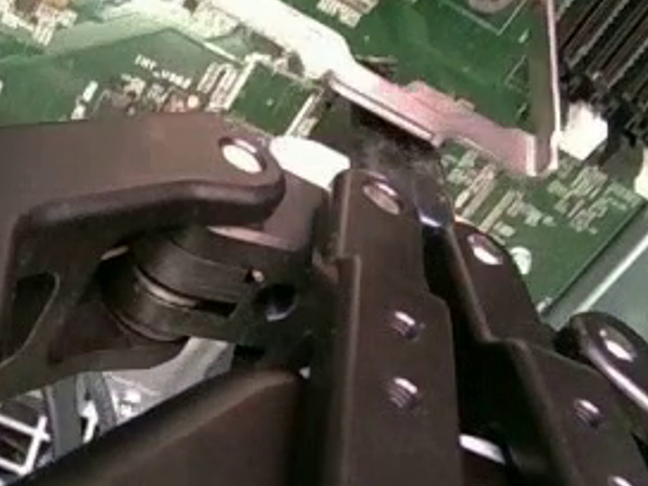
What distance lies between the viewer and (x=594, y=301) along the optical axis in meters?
0.229

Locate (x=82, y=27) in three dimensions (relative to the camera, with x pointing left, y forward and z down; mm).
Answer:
(51, 195, -45)

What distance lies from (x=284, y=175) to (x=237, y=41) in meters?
0.076

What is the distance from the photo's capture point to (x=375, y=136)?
15.3 centimetres

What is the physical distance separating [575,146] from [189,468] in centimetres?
13.9

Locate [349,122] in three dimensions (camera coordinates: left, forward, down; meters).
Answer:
(-0.004, 0.155, -0.020)

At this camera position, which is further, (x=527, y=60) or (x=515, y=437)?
(x=527, y=60)

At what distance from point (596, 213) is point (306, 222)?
0.120 metres

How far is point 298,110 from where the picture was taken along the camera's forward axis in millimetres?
207

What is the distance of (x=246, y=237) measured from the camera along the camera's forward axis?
11.5cm

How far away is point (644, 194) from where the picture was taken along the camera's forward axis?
0.200m

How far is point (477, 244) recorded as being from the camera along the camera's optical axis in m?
0.133

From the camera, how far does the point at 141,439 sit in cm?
7.4

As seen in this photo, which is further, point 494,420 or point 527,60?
point 527,60

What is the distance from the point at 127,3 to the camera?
0.632ft

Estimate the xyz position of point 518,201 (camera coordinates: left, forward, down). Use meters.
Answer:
(-0.045, 0.222, -0.010)

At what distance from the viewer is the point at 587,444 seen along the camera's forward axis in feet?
0.298

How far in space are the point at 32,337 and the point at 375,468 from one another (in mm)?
41

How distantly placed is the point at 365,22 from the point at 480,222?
57 mm
